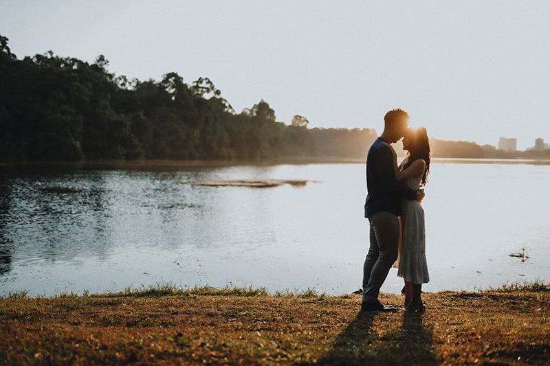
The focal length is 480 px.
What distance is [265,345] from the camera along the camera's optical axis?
4.24 meters

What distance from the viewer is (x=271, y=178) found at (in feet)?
182

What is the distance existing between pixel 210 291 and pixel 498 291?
485 centimetres

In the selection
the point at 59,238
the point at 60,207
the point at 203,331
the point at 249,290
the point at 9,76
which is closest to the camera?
the point at 203,331

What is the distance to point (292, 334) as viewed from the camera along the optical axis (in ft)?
16.0

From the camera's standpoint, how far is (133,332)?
15.8ft

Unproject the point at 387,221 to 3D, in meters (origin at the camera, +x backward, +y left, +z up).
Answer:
(-5.66, -1.32, -0.45)

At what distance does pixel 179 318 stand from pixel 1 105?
6467cm

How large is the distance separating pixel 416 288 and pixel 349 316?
0.91 m

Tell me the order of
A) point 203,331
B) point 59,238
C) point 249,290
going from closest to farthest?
point 203,331 → point 249,290 → point 59,238

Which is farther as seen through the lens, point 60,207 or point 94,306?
point 60,207

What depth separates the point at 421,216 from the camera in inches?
227

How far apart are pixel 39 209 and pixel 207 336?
20.1 m

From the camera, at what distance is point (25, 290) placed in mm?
9273

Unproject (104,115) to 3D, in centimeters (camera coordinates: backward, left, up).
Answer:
(-7225, 2547, 1009)

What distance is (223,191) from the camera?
3528 centimetres

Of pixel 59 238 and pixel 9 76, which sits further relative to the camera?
pixel 9 76

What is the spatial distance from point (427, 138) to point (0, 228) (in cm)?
1590

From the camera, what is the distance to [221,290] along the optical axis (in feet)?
27.2

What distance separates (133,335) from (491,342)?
3.37 meters

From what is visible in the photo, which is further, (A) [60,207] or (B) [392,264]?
(A) [60,207]

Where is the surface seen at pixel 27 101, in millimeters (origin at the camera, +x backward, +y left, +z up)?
(-62094, 31796, 10525)

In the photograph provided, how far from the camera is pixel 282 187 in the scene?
4272 cm
